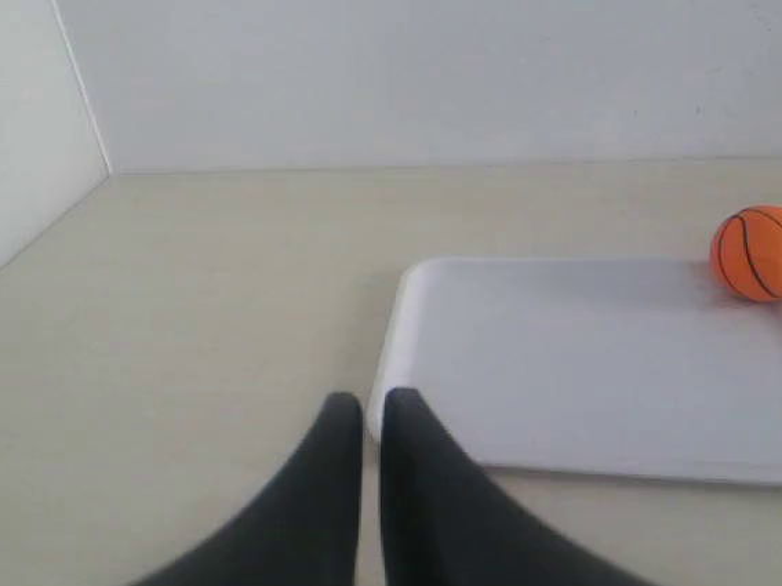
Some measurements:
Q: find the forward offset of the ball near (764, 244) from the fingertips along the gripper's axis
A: 29 centimetres
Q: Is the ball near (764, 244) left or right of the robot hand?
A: Right
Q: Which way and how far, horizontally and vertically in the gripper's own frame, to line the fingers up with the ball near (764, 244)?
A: Right 23 centimetres, then down 5 centimetres
